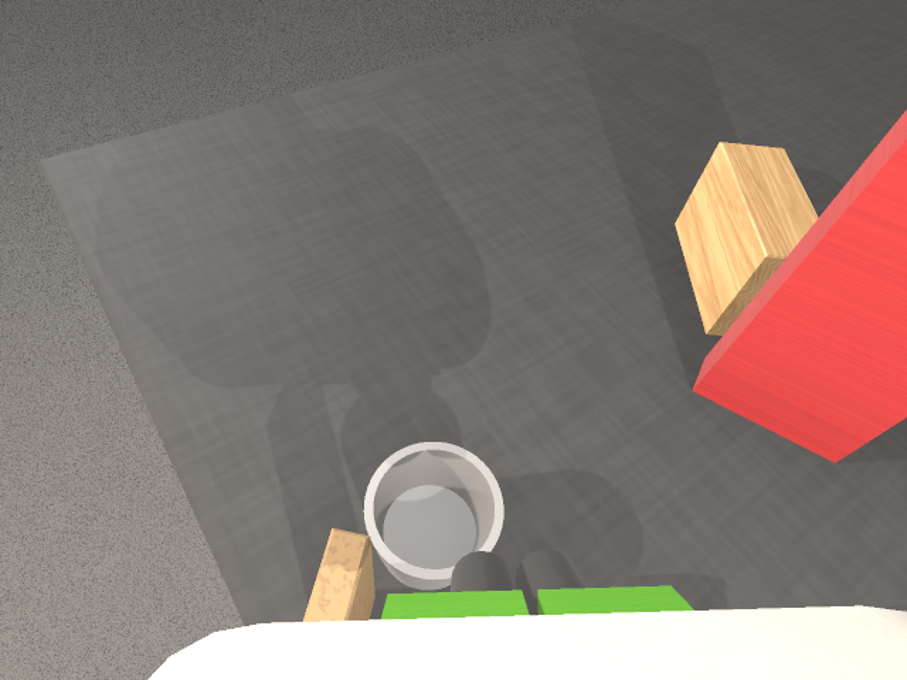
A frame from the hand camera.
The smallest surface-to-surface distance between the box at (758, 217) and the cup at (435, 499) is 6.0 inches.
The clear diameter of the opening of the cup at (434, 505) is 1.6 inches.
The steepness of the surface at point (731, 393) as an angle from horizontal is 90 deg.
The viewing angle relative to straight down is 36 deg.
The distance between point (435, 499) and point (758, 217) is 7.5 inches.
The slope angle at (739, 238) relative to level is 90 deg.
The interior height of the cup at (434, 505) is 1.0 inches.
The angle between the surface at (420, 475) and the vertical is 7 deg.
